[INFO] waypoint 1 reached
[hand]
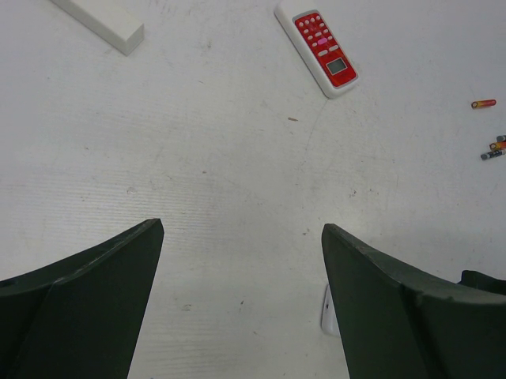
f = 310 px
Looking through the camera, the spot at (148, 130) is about 0.303 m away.
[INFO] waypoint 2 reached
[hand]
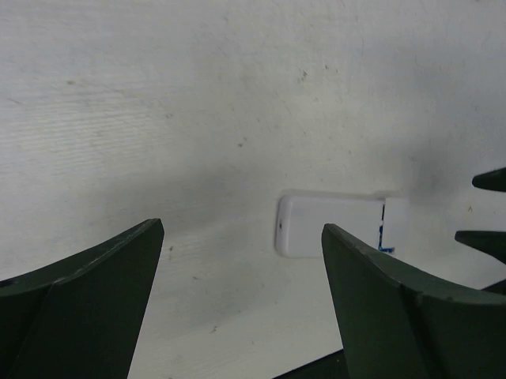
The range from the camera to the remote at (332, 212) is 0.279 m.
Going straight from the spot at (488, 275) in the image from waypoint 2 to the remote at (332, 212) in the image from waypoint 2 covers 0.265 m.
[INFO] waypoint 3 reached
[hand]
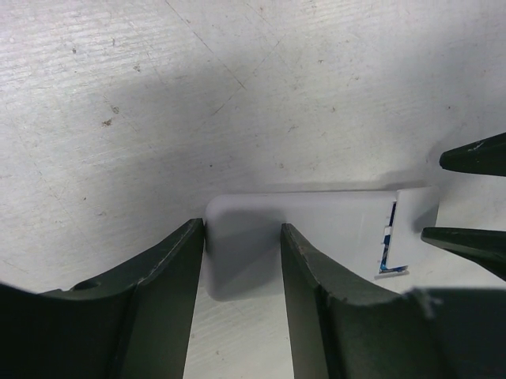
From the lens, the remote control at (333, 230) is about 0.164 m away.
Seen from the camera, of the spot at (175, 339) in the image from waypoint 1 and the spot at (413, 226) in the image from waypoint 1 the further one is the spot at (413, 226) in the image from waypoint 1.
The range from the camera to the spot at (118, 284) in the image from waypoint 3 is 0.074 m.
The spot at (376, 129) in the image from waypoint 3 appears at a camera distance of 0.174 m.
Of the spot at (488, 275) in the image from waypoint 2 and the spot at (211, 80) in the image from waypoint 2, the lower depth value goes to the spot at (211, 80) in the image from waypoint 2.
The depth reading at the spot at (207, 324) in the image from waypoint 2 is 0.254 m.
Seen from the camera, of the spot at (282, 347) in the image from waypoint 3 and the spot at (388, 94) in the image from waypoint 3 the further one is the spot at (282, 347) in the image from waypoint 3.
